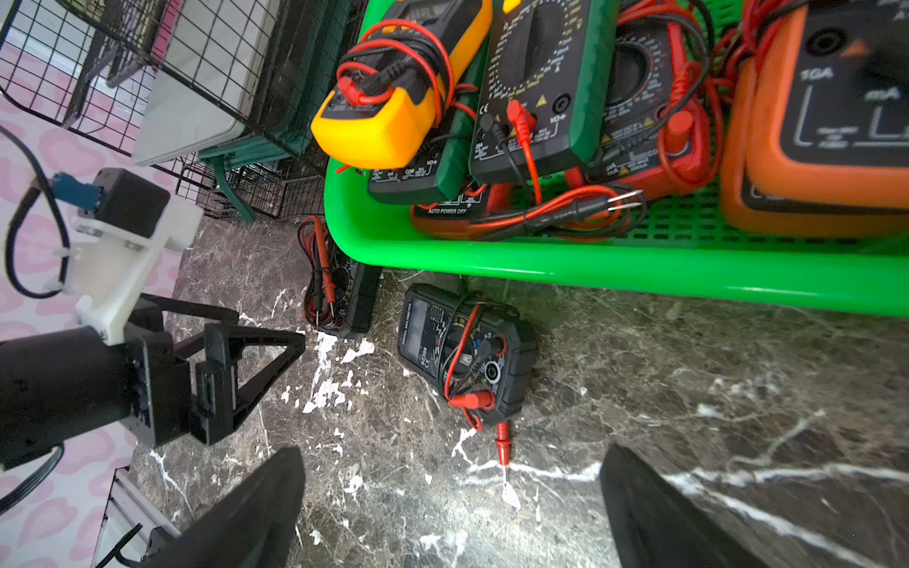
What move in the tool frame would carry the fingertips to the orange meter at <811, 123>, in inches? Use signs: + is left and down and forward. [-4.9, -3.4, 2.4]
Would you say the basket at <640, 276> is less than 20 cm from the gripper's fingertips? Yes.
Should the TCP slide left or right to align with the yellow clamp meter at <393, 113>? left
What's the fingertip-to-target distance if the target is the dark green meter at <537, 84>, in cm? 18.1
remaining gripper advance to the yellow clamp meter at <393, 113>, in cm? 12.5
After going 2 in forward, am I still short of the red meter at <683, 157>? Yes.
